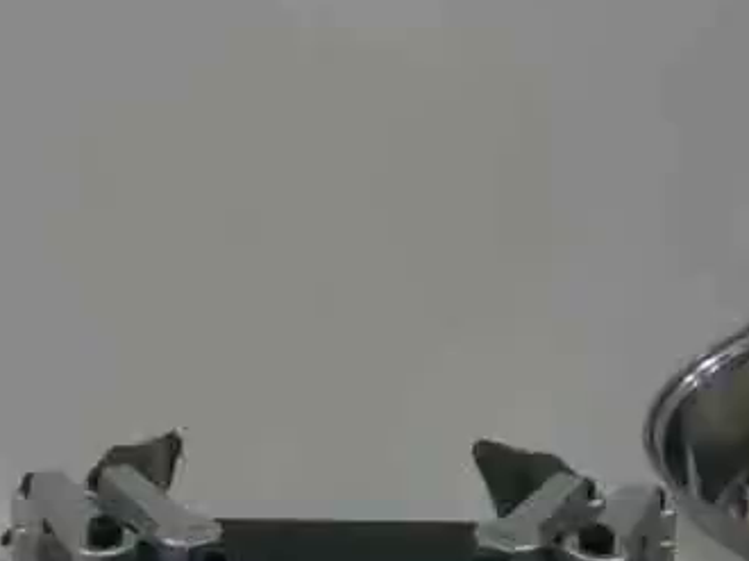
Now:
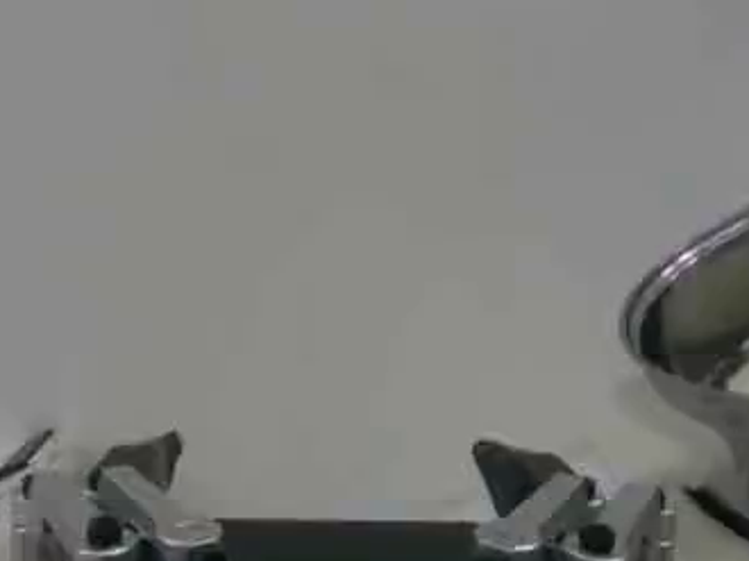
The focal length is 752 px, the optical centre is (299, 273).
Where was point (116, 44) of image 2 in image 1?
[147, 117]
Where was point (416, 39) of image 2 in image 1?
[441, 125]
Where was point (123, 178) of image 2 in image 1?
[147, 247]
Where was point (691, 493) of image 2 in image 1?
out of view
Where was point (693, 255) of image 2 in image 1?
[714, 363]
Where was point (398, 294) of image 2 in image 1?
[414, 374]
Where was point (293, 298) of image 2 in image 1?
[310, 374]
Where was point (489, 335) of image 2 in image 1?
[504, 419]
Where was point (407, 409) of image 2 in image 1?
[419, 492]
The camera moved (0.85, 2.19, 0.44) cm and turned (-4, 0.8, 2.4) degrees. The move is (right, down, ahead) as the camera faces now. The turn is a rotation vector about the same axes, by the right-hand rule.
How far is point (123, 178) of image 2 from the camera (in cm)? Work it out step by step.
In image 1: (147, 247)
Lens distortion: small
With the camera's turn undone = (147, 247) rotated by (4, -0.8, -2.4) degrees = (133, 201)
Shift in y = 201 - 178 = 23 px
Pixels from centre = 201 - 273 = -72 px
Depth = (focal length * move down - pixels from centre * move ahead) / shift = (752 * 2.19 - (-72) * 0.44) / 23 = (1646.88 - (-31.68)) / 23 = 1678.56 / 23 = 73.0 cm
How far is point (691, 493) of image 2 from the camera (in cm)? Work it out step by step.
In image 1: out of view, so can't triangulate
Depth ~ 33.7 cm
